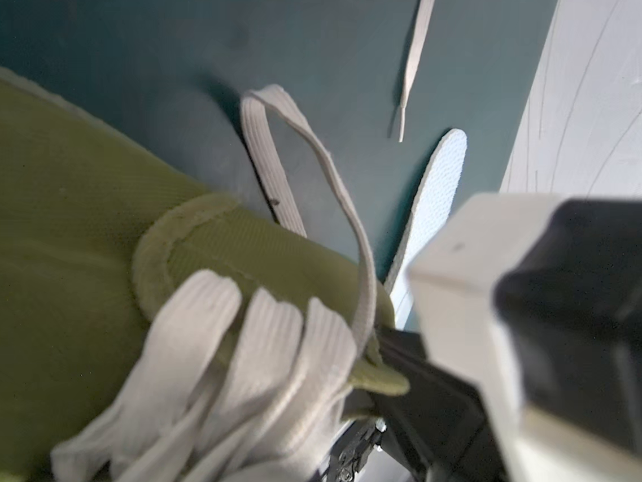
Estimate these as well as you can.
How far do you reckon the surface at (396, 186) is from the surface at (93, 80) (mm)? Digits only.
217
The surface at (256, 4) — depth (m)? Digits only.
0.136
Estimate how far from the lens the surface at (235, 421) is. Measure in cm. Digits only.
7.8
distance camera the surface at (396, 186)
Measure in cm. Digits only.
28.3
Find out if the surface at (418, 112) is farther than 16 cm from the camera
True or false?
true
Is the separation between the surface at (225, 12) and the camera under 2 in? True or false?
false
